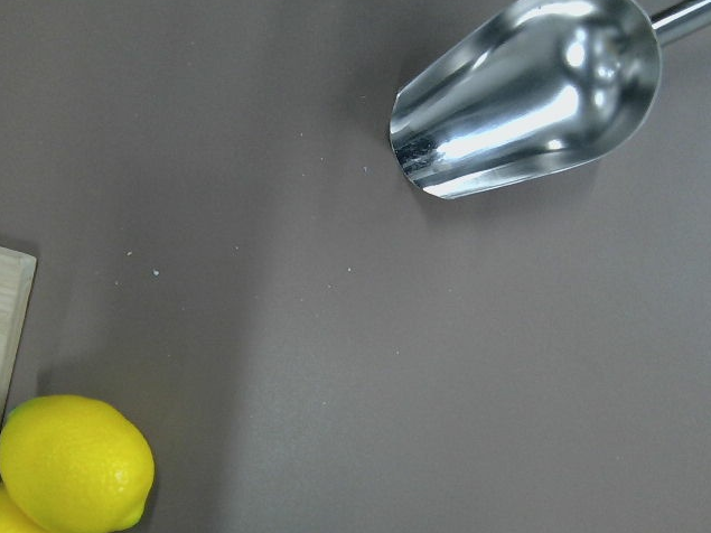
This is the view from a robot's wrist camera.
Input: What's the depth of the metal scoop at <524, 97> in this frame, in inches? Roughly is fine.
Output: Roughly 12 inches.
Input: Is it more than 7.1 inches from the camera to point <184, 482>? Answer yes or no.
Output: Yes.
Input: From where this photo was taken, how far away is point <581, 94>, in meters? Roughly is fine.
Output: Roughly 0.30 meters.
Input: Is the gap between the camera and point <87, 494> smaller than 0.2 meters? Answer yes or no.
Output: No.
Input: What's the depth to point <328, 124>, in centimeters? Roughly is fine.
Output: Roughly 32 centimeters.
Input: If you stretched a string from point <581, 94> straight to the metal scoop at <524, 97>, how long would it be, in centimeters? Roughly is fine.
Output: Roughly 3 centimeters.
